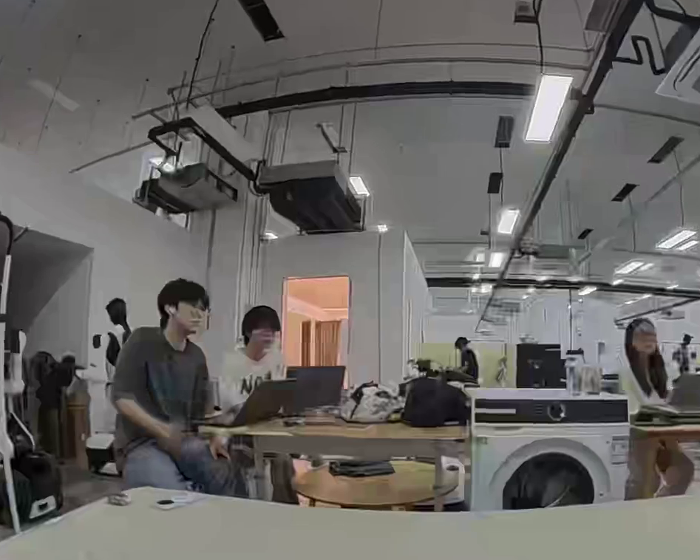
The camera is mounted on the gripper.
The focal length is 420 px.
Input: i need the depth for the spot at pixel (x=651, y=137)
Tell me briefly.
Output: The camera sees the spot at pixel (x=651, y=137) at a depth of 599.9 centimetres.
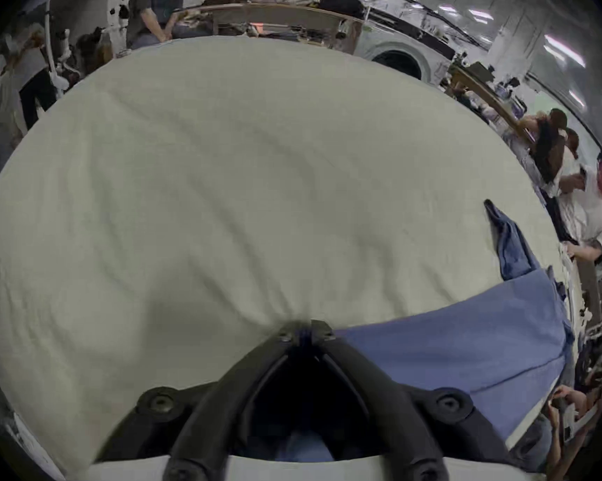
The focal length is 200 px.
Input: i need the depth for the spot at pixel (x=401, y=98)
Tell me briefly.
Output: The camera sees the spot at pixel (x=401, y=98) at a depth of 31.5 centimetres.
